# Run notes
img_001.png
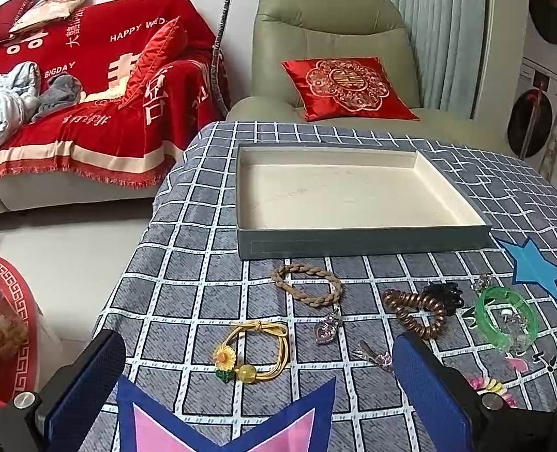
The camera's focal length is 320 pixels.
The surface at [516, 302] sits 25.5 cm from the camera.
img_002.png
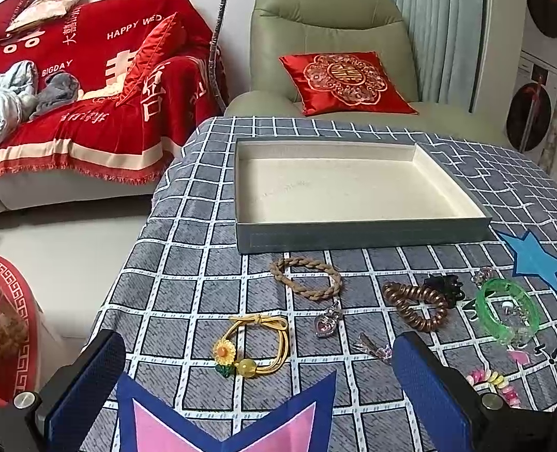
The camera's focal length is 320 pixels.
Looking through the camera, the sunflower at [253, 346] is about 22.3 cm away.
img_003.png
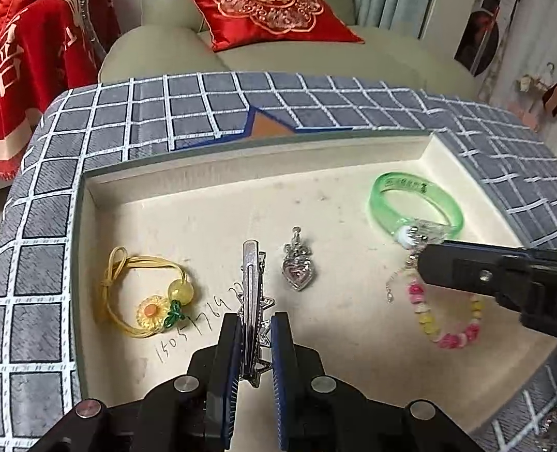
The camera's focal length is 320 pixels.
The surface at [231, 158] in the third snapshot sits 20.9 cm from the camera.
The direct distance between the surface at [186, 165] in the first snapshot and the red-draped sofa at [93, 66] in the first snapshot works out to 133.3 cm.
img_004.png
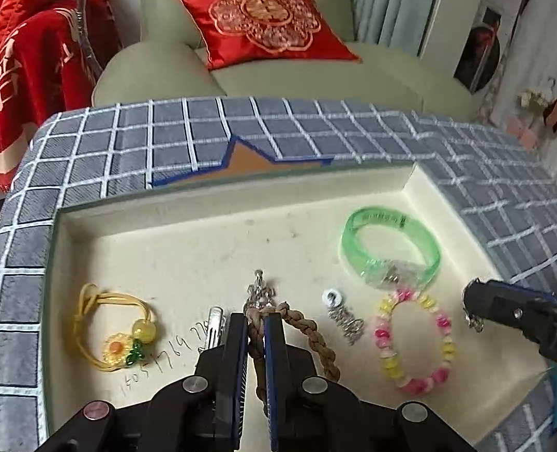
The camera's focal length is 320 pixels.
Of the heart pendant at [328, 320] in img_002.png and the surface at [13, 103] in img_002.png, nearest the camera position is the heart pendant at [328, 320] in img_002.png.
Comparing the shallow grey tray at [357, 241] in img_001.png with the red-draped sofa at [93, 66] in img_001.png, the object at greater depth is the red-draped sofa.
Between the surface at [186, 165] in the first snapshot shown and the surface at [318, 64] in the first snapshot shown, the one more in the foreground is the surface at [186, 165] in the first snapshot shown.
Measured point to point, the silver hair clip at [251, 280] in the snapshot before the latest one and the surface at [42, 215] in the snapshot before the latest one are 16.5 cm apart.
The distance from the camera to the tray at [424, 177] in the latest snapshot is 25.7 cm.
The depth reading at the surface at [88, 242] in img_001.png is 113.5 cm.
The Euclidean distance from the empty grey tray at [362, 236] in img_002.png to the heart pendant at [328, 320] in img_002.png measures 10.0 cm.
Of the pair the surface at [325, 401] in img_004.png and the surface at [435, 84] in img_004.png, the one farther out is the surface at [435, 84] in img_004.png.
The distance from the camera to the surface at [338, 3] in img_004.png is 99.1 cm.
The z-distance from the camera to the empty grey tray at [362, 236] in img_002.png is 30.2 cm.
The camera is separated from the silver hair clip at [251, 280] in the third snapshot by 13.1 cm.
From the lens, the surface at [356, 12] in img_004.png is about 107.0 cm away.
